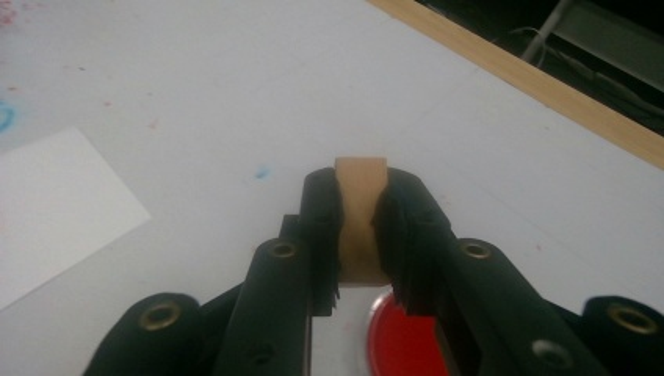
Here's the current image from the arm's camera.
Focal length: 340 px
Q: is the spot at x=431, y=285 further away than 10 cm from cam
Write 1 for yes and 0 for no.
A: 0
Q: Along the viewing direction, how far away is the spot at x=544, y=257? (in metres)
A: 0.239 m
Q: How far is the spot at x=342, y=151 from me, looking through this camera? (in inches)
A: 10.6 in
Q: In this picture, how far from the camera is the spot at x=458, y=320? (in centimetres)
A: 6.6 cm
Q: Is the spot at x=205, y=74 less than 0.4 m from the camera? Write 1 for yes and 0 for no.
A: 1
